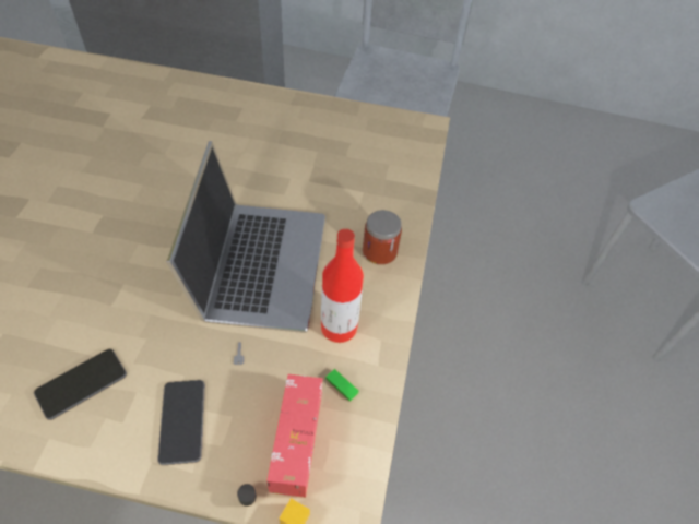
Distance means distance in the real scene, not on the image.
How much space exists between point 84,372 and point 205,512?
36.3cm

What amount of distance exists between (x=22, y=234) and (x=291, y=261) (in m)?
0.612

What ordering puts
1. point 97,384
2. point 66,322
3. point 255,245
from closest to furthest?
point 97,384 < point 66,322 < point 255,245

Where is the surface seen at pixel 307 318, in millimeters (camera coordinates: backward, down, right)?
(-1220, 117, -87)

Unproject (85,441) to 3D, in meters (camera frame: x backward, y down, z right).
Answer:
(-1.056, 0.323, -0.474)

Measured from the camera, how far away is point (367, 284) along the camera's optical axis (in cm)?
129.4

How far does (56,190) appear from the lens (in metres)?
1.411

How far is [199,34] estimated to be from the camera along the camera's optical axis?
7.420ft

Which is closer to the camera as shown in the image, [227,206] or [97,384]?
[97,384]

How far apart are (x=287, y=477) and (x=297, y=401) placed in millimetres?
134

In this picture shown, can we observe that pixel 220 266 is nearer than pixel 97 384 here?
No

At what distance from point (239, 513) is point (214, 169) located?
2.245ft

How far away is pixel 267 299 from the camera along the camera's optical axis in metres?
1.241

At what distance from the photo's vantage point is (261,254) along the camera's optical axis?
131.2cm

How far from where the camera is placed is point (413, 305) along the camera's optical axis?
49.90 inches

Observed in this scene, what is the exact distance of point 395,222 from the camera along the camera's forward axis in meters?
1.267

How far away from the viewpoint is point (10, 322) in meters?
1.192

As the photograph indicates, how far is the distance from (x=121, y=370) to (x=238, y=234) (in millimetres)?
391

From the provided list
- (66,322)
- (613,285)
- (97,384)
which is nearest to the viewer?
(97,384)

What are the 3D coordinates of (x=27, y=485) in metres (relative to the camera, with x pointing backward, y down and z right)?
(-1.794, 0.681, -0.981)

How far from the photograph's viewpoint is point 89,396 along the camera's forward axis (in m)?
1.099

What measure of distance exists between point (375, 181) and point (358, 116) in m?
0.254

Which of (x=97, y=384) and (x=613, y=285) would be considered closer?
(x=97, y=384)
